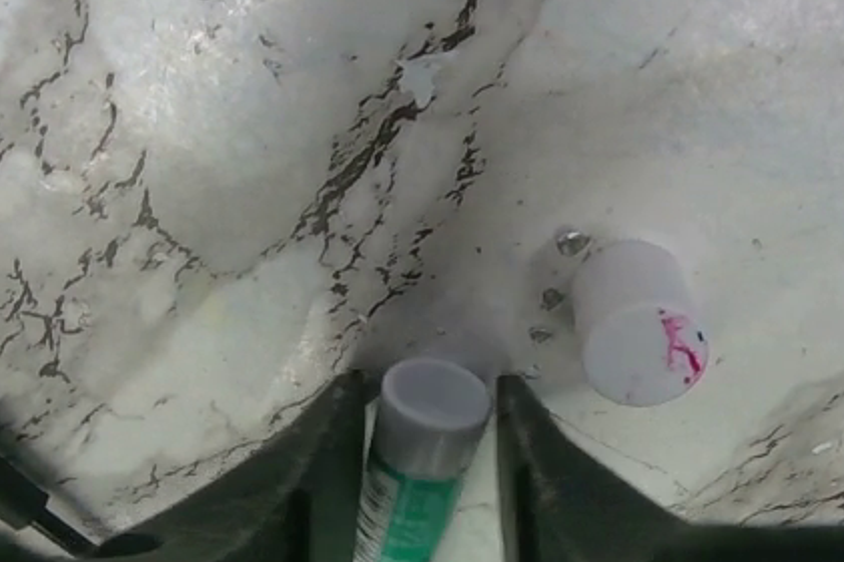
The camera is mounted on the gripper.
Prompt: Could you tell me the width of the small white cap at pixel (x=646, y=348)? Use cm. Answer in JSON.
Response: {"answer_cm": 1.7}

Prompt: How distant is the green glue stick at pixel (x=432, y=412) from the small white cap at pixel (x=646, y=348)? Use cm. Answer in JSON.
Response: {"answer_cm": 3.8}

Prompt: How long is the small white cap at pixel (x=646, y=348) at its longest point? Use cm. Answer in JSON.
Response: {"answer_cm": 2.8}

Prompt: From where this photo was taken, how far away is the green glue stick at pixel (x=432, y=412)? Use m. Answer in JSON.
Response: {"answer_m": 0.134}

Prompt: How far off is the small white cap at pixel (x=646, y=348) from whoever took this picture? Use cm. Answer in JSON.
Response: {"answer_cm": 12.1}

